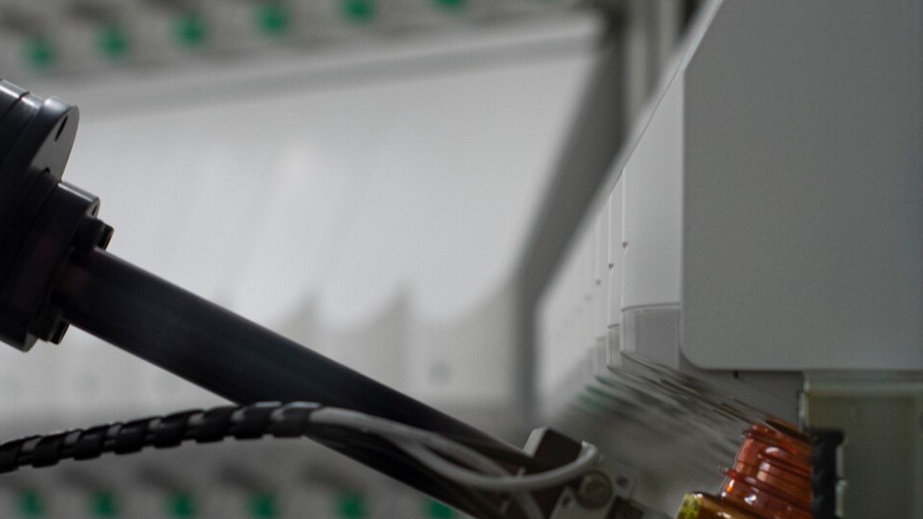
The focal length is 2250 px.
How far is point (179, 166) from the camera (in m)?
1.288
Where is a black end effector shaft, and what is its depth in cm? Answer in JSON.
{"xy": [216, 346], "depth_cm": 57.3}
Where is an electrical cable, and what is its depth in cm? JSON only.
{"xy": [137, 437], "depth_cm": 55.5}
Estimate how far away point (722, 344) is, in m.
0.571
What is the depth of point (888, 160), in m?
0.580
